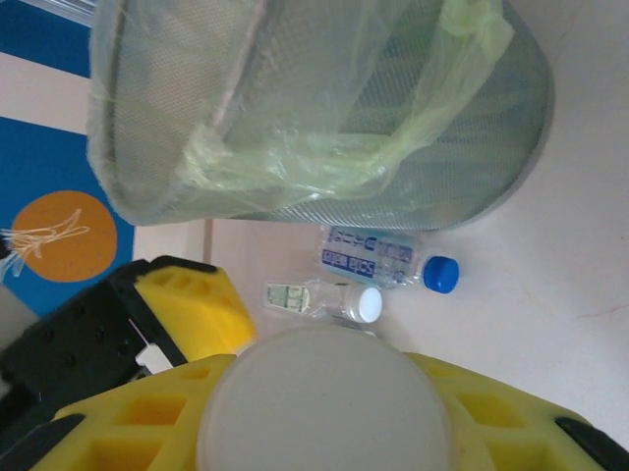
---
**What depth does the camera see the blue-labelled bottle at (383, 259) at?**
367mm

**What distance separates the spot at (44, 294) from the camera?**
644mm

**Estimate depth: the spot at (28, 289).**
630mm

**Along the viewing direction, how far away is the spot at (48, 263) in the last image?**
650mm

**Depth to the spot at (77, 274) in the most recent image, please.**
677mm

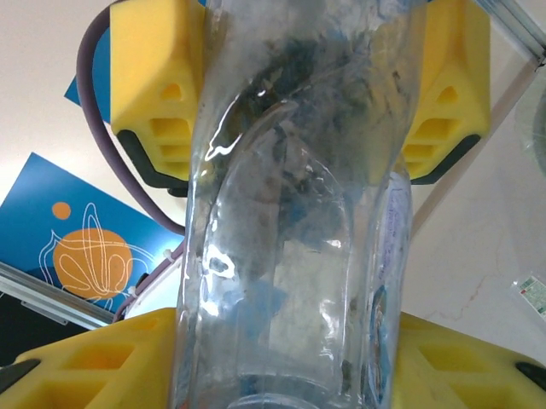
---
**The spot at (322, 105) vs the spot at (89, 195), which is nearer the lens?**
the spot at (322, 105)

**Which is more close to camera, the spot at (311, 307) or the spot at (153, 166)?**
the spot at (311, 307)

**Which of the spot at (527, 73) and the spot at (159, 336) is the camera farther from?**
the spot at (527, 73)

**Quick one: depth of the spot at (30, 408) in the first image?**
157mm

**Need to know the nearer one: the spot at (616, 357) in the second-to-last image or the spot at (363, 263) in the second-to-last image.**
the spot at (616, 357) in the second-to-last image

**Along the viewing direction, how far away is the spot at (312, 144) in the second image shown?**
73mm

